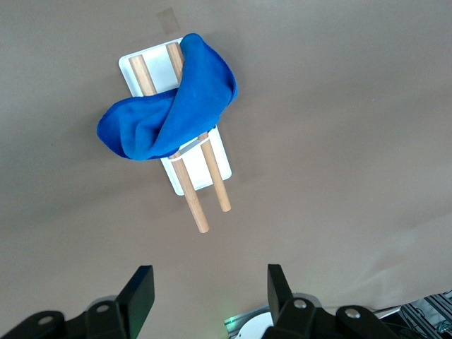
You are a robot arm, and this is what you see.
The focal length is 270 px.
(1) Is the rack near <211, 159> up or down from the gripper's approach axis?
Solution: up
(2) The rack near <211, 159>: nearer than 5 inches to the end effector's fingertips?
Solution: no
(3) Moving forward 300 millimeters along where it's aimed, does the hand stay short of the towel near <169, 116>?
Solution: no
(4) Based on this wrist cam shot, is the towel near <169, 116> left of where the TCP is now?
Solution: yes
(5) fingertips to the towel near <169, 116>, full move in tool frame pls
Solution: 1.9 inches to the left, then 4.2 inches up, then 4.7 inches forward
